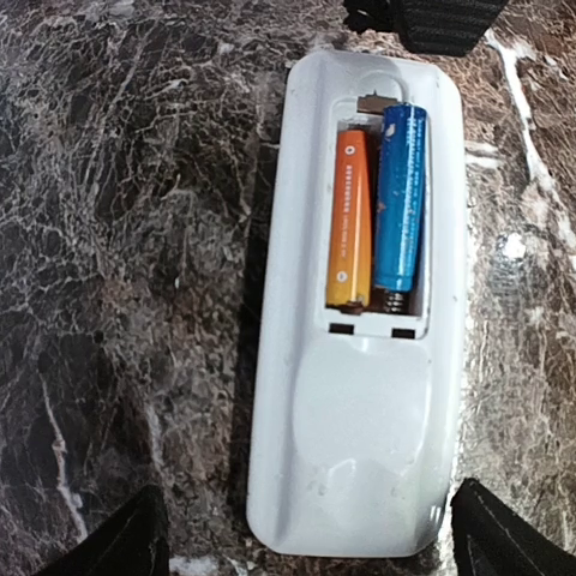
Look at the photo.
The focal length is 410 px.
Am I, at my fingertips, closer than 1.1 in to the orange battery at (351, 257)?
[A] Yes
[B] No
B
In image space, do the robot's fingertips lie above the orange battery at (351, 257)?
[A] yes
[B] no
B
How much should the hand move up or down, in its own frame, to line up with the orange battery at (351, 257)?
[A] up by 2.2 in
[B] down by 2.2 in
A
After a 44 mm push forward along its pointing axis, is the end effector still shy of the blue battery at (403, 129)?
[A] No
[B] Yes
A
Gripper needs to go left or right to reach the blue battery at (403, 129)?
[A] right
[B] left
A
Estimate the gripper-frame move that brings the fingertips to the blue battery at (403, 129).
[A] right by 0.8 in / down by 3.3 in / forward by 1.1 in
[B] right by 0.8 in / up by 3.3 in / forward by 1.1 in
B
